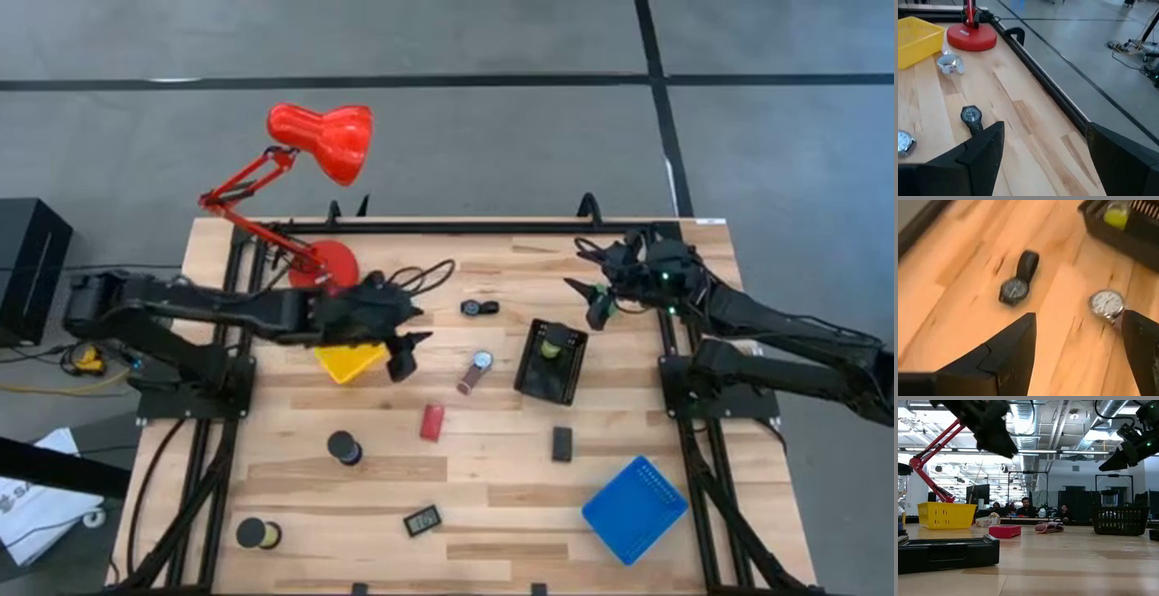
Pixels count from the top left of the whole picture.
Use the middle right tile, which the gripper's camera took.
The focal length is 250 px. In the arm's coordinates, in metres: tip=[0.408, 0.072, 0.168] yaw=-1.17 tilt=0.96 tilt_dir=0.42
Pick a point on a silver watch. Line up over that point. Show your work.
Silver watch: at (1107, 303)
Spot straight below the gripper: (1077, 394)
Error right in the picture: about 0.040 m
Error up in the picture: about 0.096 m
Picture right, in the arm's axes = (cos(yaw), sin(yaw)) = (cos(-1.17), sin(-1.17)) = (0.390, -0.921)
Picture up, in the arm's axes = (-sin(yaw), cos(yaw)) = (0.921, 0.390)
Move = error right * picture right + error up * picture up = 0.040 * (0.390, -0.921) + 0.096 * (0.921, 0.390) = (0.104, 0.001) m
Goal = tip + move = (0.408, 0.072) + (0.104, 0.001) = (0.512, 0.073) m
Length of the move = sqrt(0.104^2 + 0.001^2) = 0.104 m
Lined up before moving (within 0.02 m)? 0.104 >= 0.02, so no
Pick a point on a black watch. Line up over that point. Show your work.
Black watch: at (1017, 284)
Spot straight below the gripper: (1077, 394)
Error right in the picture: about -0.070 m
Error up in the picture: about 0.126 m
Picture right, in the arm's axes = (cos(yaw), sin(yaw)) = (cos(-1.17), sin(-1.17)) = (0.390, -0.921)
Picture up, in the arm's axes = (-sin(yaw), cos(yaw)) = (0.921, 0.390)
Move = error right * picture right + error up * picture up = -0.070 * (0.390, -0.921) + 0.126 * (0.921, 0.390) = (0.089, 0.114) m
Goal = tip + move = (0.408, 0.072) + (0.089, 0.114) = (0.497, 0.186) m
Length of the move = sqrt(0.089^2 + 0.114^2) = 0.145 m
Lined up before moving (within 0.02 m)? 0.145 >= 0.02, so no
